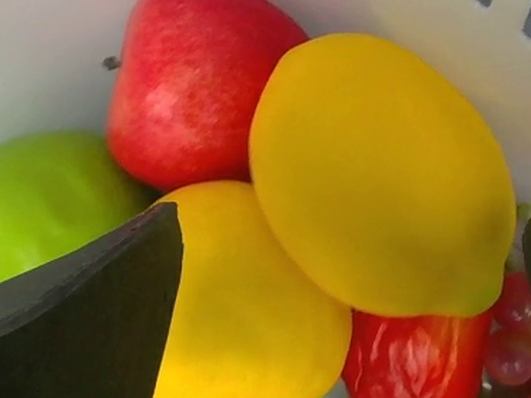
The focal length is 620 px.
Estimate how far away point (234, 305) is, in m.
0.17
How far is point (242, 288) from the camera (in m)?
0.17
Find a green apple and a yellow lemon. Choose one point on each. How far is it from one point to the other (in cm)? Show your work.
Green apple: pixel (43, 193), depth: about 19.7 cm
Yellow lemon: pixel (381, 172), depth: about 15.2 cm
Offset in the image plane: about 10.7 cm
Depth offset = 19.7 - 15.2 = 4.5 cm
Total distance = sqrt(offset in the image plane^2 + depth offset^2) = sqrt(10.7^2 + 4.5^2) = 11.6 cm
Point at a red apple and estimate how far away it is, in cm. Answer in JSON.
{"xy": [208, 42], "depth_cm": 19.2}
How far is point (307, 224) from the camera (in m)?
0.16
